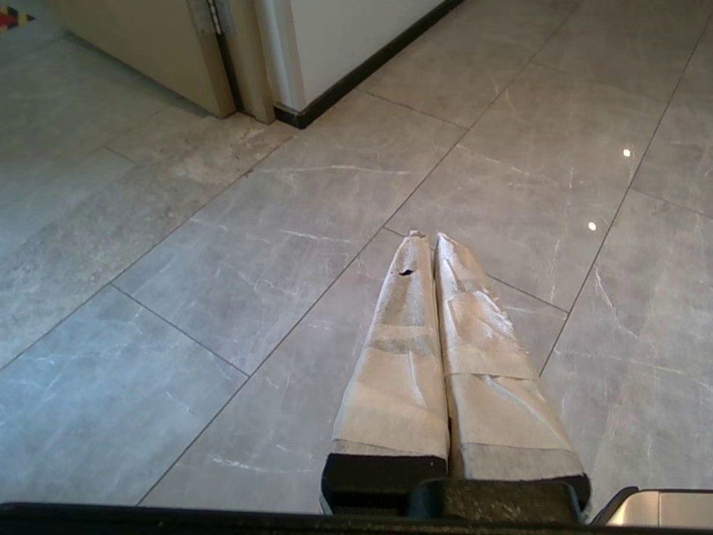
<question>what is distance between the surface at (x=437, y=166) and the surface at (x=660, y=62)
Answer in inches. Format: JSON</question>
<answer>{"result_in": 34.8}</answer>
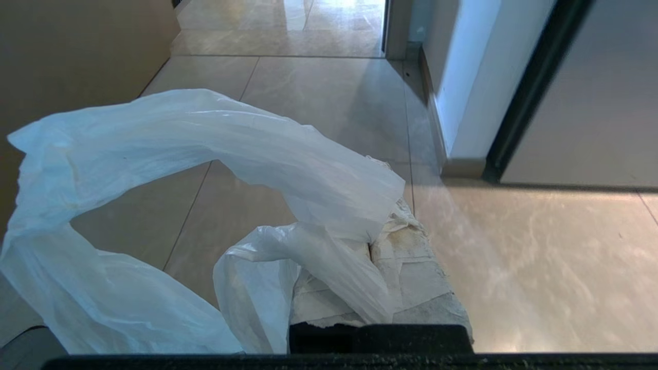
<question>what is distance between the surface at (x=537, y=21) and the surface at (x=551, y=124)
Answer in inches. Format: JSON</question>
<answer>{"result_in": 9.5}</answer>
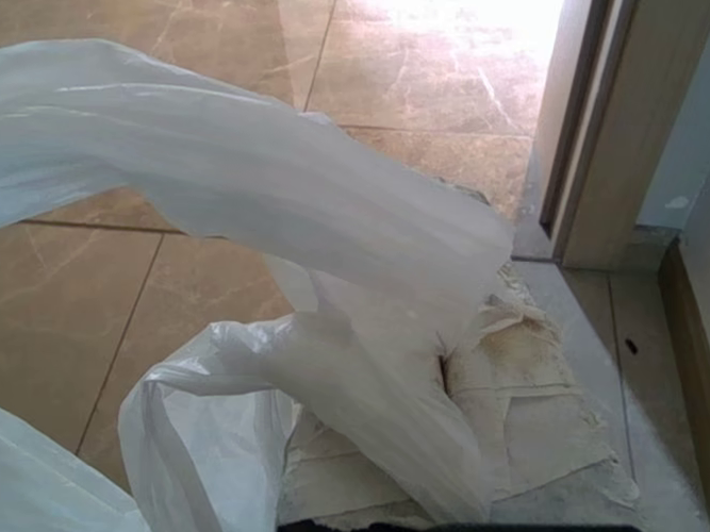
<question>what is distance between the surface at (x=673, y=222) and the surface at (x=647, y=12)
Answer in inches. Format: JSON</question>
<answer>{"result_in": 12.5}</answer>
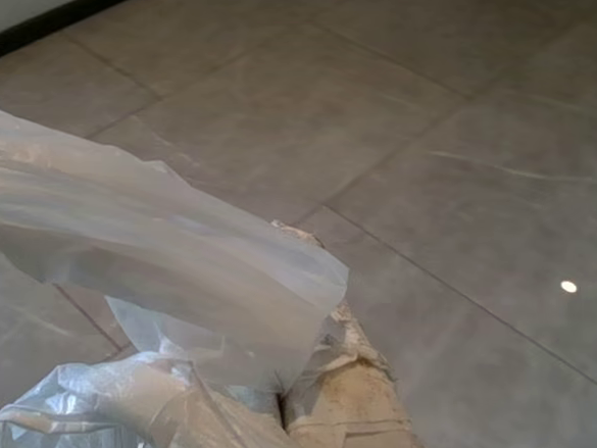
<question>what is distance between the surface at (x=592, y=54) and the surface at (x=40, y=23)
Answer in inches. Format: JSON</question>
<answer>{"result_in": 45.5}</answer>
